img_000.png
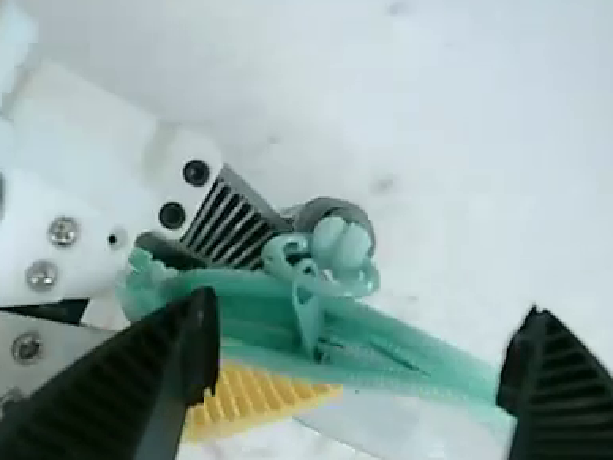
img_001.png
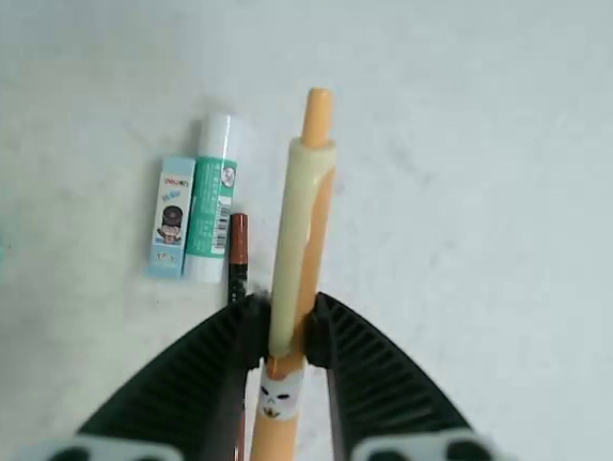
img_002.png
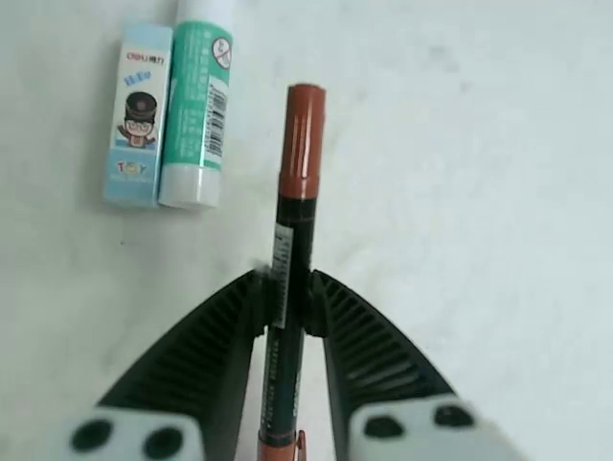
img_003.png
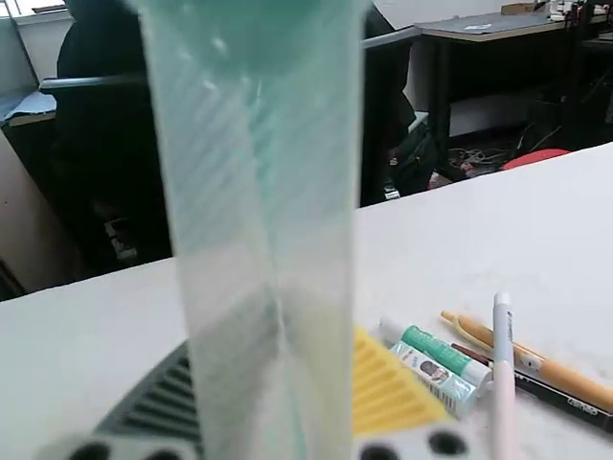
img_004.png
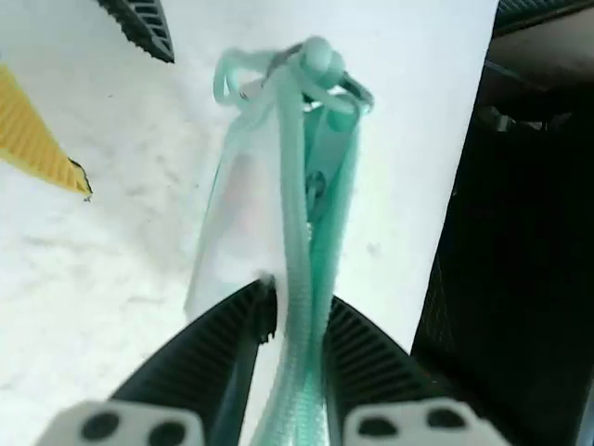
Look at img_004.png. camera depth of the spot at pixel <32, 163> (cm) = 15.1
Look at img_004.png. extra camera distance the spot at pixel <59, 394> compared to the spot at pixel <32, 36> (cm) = 4.8
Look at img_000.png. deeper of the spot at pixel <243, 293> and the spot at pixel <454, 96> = spot at pixel <454, 96>
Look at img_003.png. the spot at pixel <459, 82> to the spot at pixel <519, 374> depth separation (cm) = 185.9
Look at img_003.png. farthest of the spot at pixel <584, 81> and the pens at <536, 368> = spot at pixel <584, 81>
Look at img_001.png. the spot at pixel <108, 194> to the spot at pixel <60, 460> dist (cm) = 19.0
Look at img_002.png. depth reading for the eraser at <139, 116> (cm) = 14.3
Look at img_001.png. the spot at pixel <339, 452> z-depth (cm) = 8.6
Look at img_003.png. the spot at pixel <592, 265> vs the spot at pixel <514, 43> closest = spot at pixel <592, 265>
